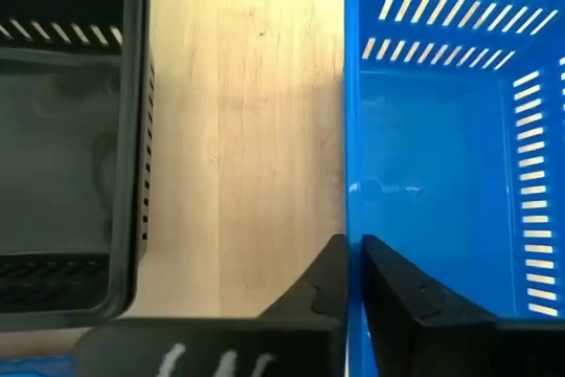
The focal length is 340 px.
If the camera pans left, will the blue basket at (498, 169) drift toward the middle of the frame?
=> no
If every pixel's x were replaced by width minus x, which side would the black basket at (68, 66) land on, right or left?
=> right
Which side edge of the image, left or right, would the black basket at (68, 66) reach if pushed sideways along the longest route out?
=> right
